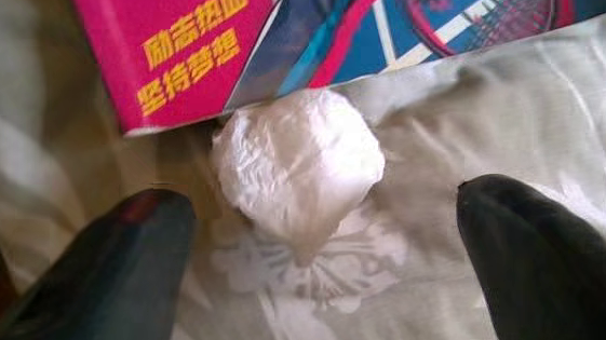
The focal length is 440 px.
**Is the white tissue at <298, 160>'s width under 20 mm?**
nope

